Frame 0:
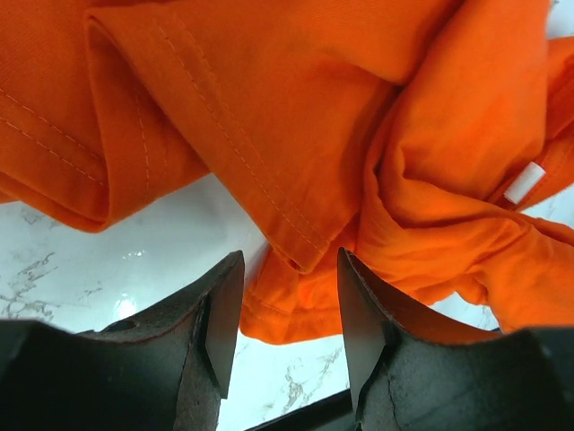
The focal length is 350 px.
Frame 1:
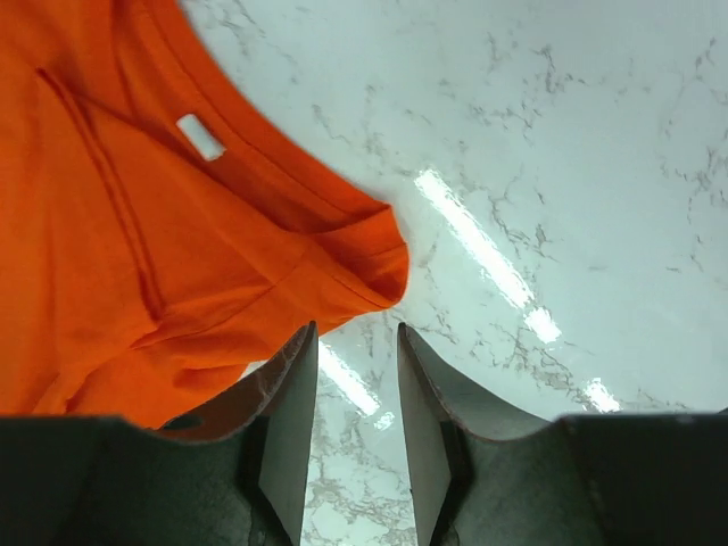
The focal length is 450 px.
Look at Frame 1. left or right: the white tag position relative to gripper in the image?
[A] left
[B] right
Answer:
[A] left
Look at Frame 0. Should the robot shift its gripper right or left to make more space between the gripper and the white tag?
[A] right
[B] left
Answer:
[B] left
